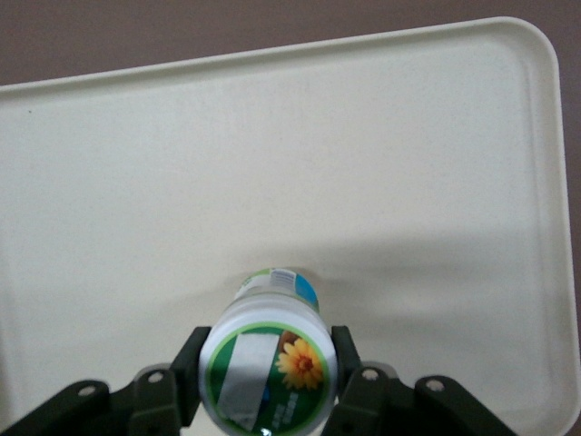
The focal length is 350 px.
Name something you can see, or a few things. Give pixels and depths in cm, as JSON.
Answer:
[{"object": "green gum", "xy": [269, 369], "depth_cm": 12.7}]

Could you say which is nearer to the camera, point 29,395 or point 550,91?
point 550,91

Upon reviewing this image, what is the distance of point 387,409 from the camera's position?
0.09 m

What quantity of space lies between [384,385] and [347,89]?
0.18 m

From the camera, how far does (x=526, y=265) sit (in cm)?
22.6

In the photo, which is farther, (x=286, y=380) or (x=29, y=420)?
(x=286, y=380)

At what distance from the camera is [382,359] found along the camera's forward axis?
233 millimetres

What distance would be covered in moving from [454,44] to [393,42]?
0.126 ft

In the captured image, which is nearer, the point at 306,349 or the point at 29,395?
the point at 306,349

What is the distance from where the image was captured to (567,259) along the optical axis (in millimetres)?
220

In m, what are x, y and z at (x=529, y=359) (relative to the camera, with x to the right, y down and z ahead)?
(0.156, 0.093, 0.230)

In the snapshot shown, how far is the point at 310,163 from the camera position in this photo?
226 mm

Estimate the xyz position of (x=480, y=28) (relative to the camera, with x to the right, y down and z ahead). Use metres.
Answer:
(0.115, -0.118, 0.214)

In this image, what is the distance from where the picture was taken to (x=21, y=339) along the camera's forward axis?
0.779 ft

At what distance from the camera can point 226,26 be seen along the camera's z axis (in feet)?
0.73

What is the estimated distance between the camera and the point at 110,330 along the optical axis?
0.24 metres

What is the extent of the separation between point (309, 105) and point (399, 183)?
0.08 metres

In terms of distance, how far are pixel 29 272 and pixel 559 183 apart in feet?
1.16
